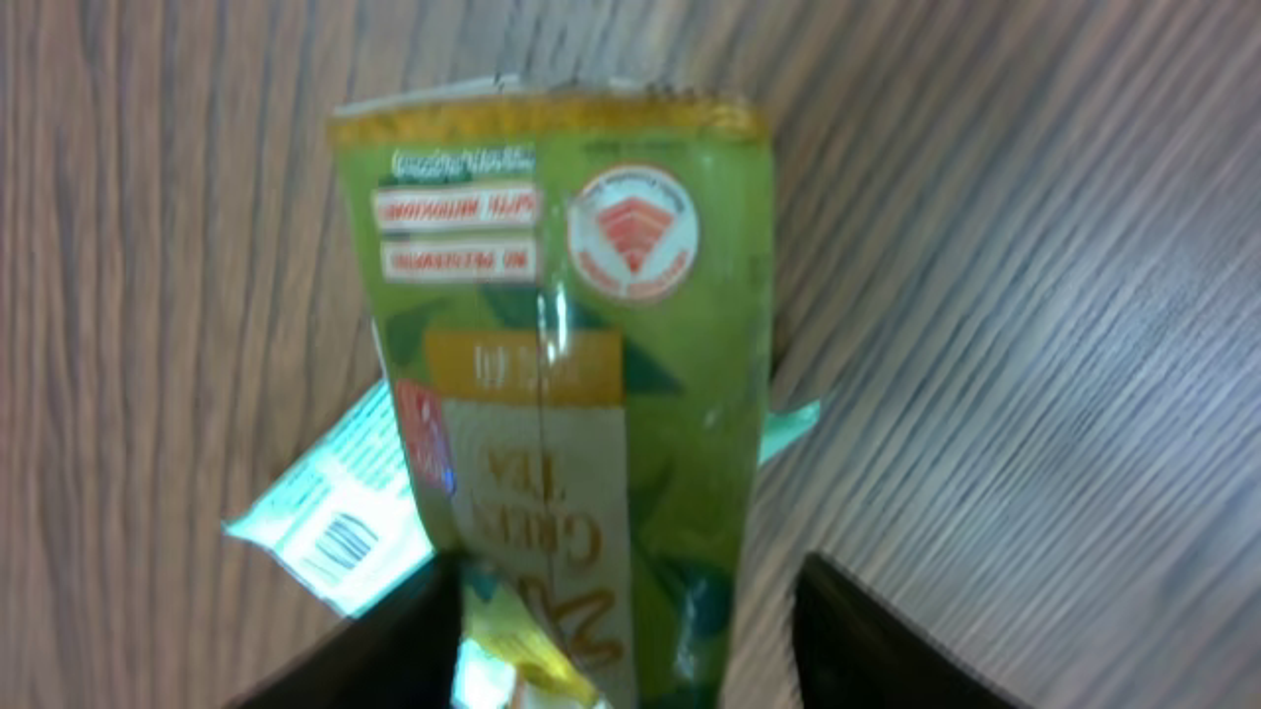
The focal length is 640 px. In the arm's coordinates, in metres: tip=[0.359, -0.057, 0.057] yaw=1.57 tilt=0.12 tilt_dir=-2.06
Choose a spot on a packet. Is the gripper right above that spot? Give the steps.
Packet: at (562, 207)
Where the gripper would land: (623, 586)
Offset right in the image ≈ -0.006 m
Offset up in the image ≈ 0.057 m
Image right, in the arm's axes = (cos(yaw), sin(yaw)) = (cos(1.57), sin(1.57)) = (0.001, 1.000)
Image up, in the arm's axes = (-sin(yaw), cos(yaw)) = (-1.000, 0.001)
Move = offset right × image right + offset up × image up = -0.006 × (0.001, 1.000) + 0.057 × (-1.000, 0.001) = (-0.057, -0.006) m
Target = tip + move = (0.359, -0.057) + (-0.057, -0.006) = (0.302, -0.063) m
Distance to move = √((-0.057)² + (-0.006)²) = 0.057 m
Lined up (within 0.02 m)? 0.057 ≥ 0.02, so no
